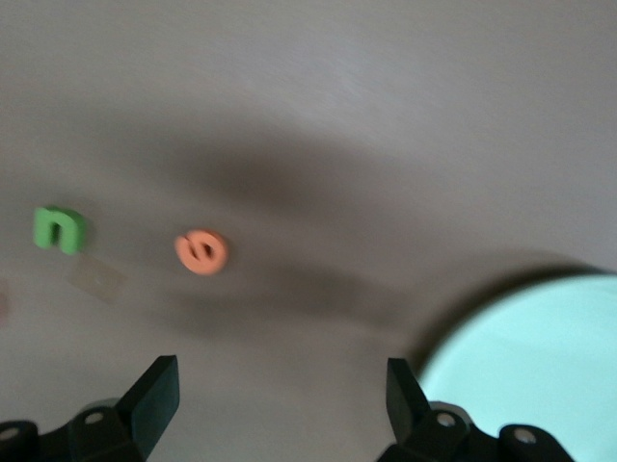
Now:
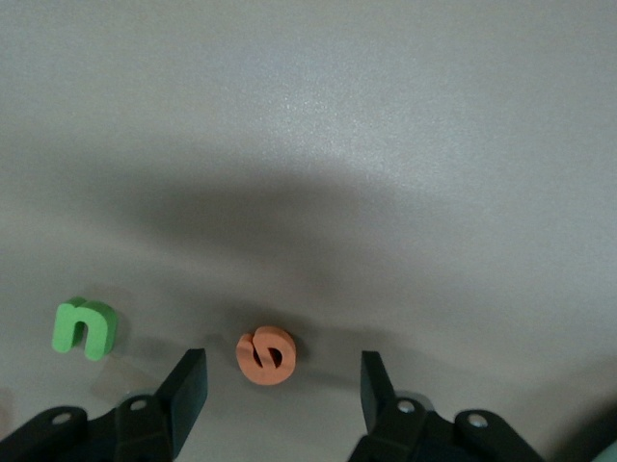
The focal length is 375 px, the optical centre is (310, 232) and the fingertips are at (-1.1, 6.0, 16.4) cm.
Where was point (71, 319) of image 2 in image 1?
[48, 220]
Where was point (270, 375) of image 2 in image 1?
[202, 265]
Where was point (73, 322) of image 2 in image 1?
[50, 223]
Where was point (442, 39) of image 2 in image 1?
out of view
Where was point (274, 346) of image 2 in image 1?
[207, 242]
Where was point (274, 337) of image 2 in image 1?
[207, 236]
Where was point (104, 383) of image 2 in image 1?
[78, 274]
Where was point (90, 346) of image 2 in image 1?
[64, 243]
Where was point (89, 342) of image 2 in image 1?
[63, 240]
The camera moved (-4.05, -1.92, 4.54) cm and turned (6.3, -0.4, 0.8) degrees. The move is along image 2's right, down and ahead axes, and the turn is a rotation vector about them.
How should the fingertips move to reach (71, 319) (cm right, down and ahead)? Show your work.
Match in image 1: (48, 220)
Lens distortion: small
Without the rotation = (48, 220) rotated by (-6.3, 0.4, -0.8) degrees = (51, 265)
Shift in y = 265 - 319 = -54 px
Pixels from centre = 265 - 232 = 33 px
Depth = (focal length * move down - pixels from centre * move ahead) / shift = (375 * (-1.92) - 33 * 4.54) / (-54) = (-720 - 149.82) / (-54) = -869.82 / (-54) = 16.1 cm
Right of the camera ~ -10.4 cm
Down from the camera ~ 3.8 cm
Offset = (right, down, depth) - fingertips = (-10.4, 3.8, 16.1) - (-1.1, 6.0, 16.4) = (-9.3, -2.2, -0.3) cm
Between the fingers? no
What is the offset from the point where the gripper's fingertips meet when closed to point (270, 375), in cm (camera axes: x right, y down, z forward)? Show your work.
Match in image 1: (202, 265)
Lens distortion: small
Without the rotation = (202, 265) rotated by (-6.3, 0.4, -0.8) degrees = (204, 309)
Shift in x = 204 - 270 = -66 px
Pixels from centre = 204 - 310 = -106 px
Depth = (focal length * move right - pixels from centre * move ahead) / shift = (375 * (-4.05) - (-106) * 4.54) / (-66) = (-1518.75 - (-481.24)) / (-66) = -1037.51 / (-66) = 15.7 cm
Right of the camera = (x - centre x) * depth / focal length = (270 - 310) * 15.7 / 375 = -1.7 cm
Down from the camera = (y - centre y) * depth / focal length = (375 - 232) * 15.7 / 375 = 6.0 cm
Offset = (right, down, depth) - fingertips = (-1.7, 6.0, 15.7) - (-1.1, 6.0, 16.4) = (-0.6, 0.0, -0.7) cm
Between the fingers? yes
